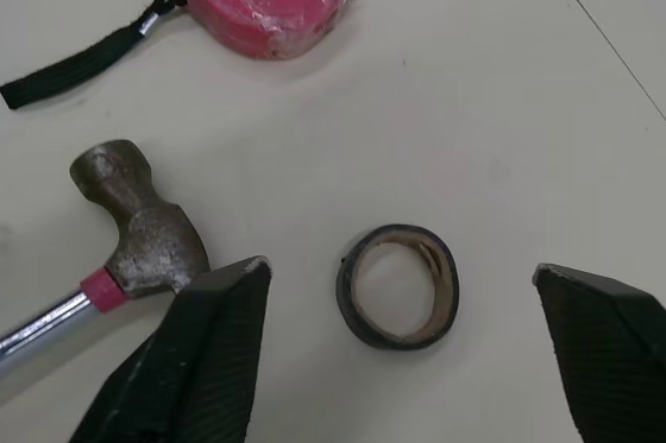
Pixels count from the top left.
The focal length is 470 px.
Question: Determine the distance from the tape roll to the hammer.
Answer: 4 in

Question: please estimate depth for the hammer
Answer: 5 in

